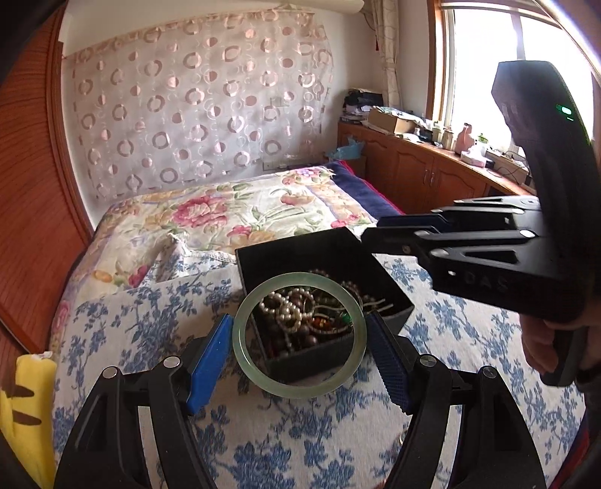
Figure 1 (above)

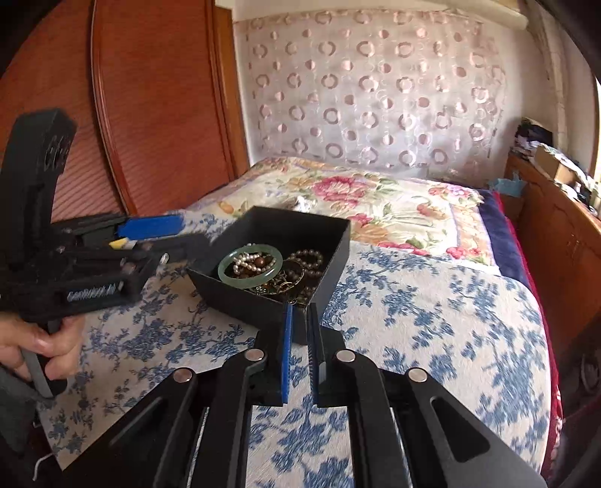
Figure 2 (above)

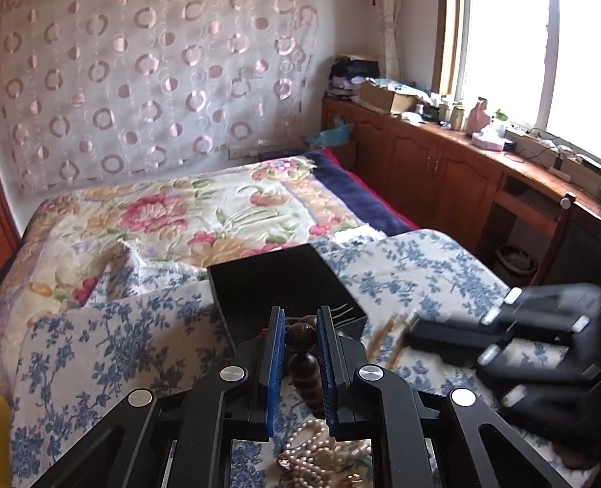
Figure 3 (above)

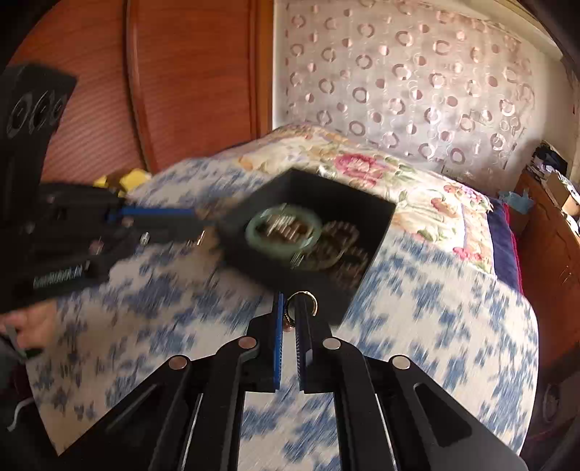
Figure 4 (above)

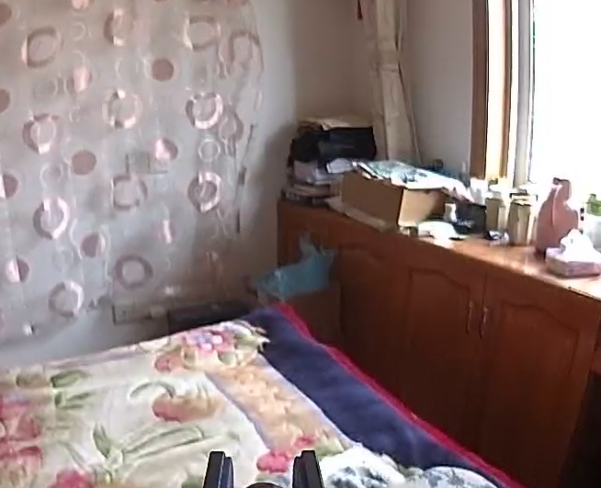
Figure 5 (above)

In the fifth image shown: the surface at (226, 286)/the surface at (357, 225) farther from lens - The surface at (226, 286)
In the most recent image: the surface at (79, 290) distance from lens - 81.4 inches
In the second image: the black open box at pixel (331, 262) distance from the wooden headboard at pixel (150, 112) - 40.8 inches
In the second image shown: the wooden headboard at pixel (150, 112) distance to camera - 27.6 inches
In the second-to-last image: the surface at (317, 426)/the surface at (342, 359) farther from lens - The surface at (317, 426)
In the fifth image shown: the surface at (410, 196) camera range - 73.8 inches
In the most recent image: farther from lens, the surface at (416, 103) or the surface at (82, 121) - The surface at (416, 103)
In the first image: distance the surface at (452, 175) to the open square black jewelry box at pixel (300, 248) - 51.9 inches
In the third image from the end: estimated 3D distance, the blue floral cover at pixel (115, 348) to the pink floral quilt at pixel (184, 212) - 33.8 inches
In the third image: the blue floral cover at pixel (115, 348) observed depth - 10.9 inches
